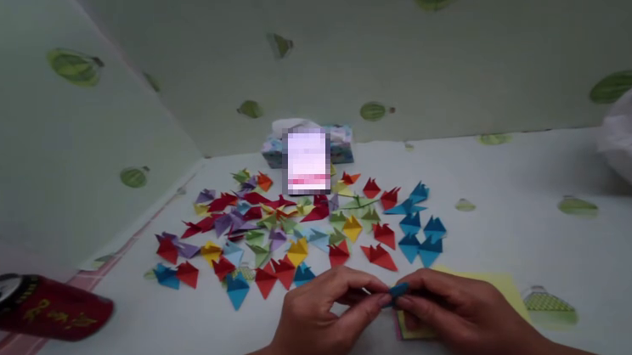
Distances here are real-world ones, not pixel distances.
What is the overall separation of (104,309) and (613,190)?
0.697m

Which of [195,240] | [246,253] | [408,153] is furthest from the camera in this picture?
[408,153]

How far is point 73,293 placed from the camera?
0.291 metres

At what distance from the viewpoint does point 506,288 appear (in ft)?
0.794

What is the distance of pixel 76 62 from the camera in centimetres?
45.9

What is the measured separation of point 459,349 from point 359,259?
0.537 ft

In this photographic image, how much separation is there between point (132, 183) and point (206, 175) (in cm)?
14.2

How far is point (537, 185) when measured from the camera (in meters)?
0.379

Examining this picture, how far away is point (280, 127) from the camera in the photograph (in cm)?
54.8

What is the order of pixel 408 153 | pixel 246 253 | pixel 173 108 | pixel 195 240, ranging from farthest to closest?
1. pixel 173 108
2. pixel 408 153
3. pixel 195 240
4. pixel 246 253

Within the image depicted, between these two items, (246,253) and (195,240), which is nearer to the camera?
(246,253)

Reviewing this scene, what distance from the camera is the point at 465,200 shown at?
37.9 cm

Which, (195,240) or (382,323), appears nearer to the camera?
(382,323)

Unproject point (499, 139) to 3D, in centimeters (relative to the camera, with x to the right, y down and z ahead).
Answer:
(34.8, -9.3, 51.0)

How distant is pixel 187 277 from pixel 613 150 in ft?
1.828

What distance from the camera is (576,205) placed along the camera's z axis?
1.079 feet

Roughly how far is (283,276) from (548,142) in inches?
21.51

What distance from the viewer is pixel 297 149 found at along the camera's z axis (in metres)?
0.524

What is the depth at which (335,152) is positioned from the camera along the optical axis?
51.2 cm

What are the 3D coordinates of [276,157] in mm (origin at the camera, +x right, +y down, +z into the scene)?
(-78, -49, 552)

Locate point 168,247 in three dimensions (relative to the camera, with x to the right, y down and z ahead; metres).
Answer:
(-0.224, 0.140, 0.394)

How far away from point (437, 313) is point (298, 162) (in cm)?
39.8

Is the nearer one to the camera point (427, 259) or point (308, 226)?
point (427, 259)
